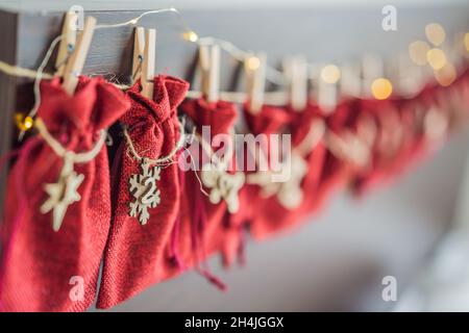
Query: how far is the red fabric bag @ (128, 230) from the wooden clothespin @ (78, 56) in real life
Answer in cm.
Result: Approximately 11.0 centimeters.
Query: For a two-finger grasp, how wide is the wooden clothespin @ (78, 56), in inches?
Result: It measures about 0.3 inches.
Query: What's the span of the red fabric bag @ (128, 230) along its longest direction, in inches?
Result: 5.5 inches or so.
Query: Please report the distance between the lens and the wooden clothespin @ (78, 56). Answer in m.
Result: 0.415 meters, roughly.
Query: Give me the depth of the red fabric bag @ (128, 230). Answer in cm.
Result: The camera is 45.4 centimeters from the red fabric bag @ (128, 230).
